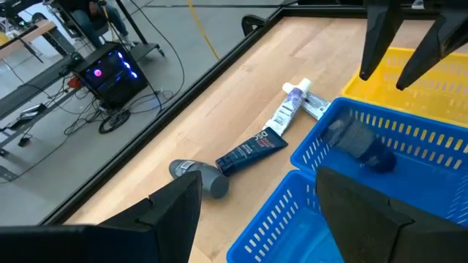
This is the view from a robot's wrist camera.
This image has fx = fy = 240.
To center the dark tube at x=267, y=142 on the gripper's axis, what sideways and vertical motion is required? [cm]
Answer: 3.5 cm right and 7.4 cm down.
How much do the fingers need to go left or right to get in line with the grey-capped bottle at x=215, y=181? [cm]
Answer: 3.6 cm left.
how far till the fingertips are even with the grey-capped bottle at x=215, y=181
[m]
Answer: 0.160 m.
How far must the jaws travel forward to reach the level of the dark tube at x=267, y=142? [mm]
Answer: 225 mm.
